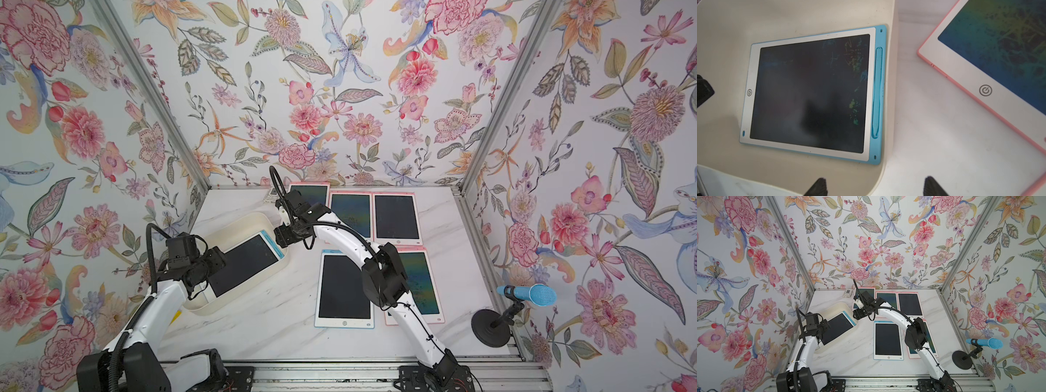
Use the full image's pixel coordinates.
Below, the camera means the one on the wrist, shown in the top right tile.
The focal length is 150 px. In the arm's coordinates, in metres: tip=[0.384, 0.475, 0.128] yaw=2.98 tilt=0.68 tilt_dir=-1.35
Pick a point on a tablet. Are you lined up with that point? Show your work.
Tablet: pixel (809, 94)
Going straight down, the gripper lands at: (897, 159)
Gap right in the image ≈ -0.136 m
Gap up in the image ≈ 0.089 m
Image right, in the arm's axes = (cos(yaw), sin(yaw)) = (cos(2.98), sin(2.98)) = (-0.987, 0.161)
Image up, in the arm's axes = (-sin(yaw), cos(yaw)) = (-0.161, -0.987)
Move = gap right × image right + gap up × image up = -0.136 × (-0.987, 0.161) + 0.089 × (-0.161, -0.987) = (0.120, -0.110) m
New position = tip + move = (0.384, 0.475) + (0.120, -0.110) = (0.504, 0.365) m
Length of the move = √(0.120² + (-0.110)²) = 0.163 m
Lined up (within 0.02 m)? 0.163 ≥ 0.02, so no
